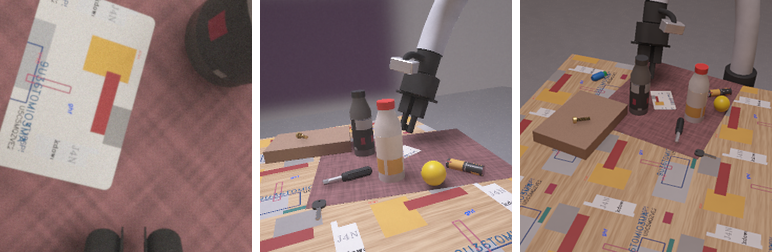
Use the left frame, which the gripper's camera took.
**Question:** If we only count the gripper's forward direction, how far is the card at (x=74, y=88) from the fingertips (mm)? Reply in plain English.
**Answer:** The card at (x=74, y=88) lies ahead of the gripper tips, along the gripper axis, by 44 millimetres.

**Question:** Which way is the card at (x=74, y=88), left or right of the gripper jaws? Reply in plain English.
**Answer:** To bring the tool in line with the card at (x=74, y=88), nudge it left.

